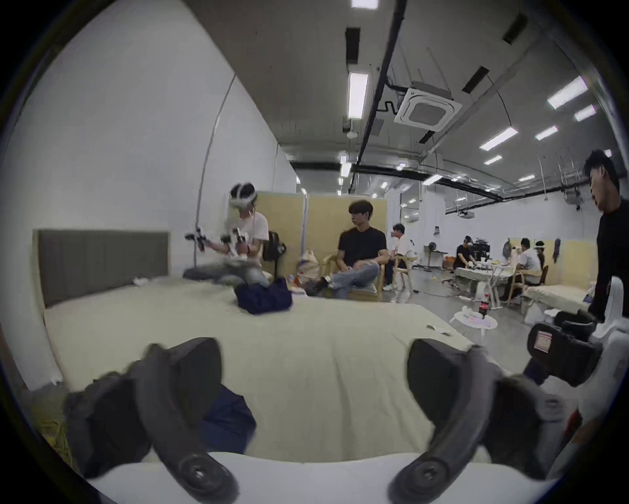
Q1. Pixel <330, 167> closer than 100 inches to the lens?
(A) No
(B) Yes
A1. (A)

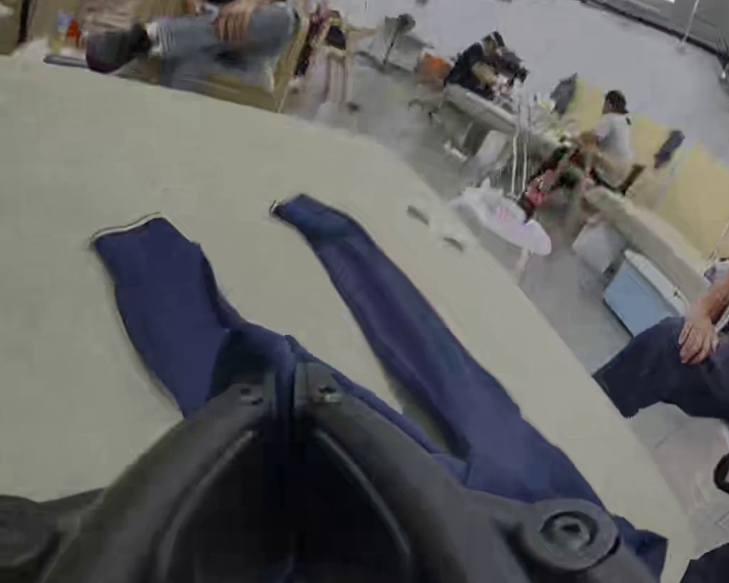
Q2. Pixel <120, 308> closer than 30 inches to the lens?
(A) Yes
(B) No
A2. (A)

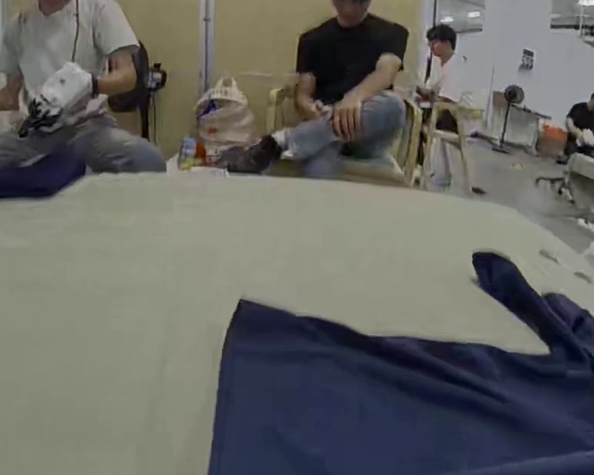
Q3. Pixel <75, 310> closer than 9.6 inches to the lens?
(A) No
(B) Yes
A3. (A)

